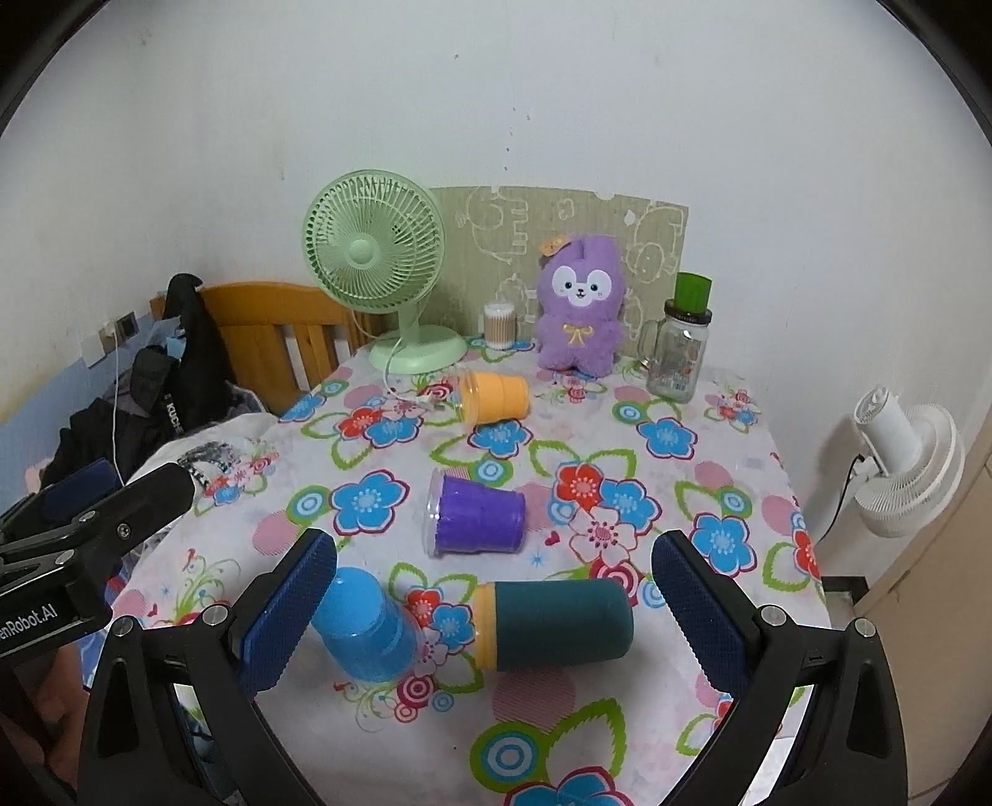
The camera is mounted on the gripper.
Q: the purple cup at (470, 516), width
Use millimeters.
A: 81
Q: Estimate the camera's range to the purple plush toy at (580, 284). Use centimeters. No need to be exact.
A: 54
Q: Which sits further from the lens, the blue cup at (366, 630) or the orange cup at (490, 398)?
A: orange cup
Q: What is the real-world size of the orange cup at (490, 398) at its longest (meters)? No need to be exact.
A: 0.09
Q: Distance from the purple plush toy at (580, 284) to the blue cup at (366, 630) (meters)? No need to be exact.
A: 0.53
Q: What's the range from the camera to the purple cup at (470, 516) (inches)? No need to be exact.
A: 12
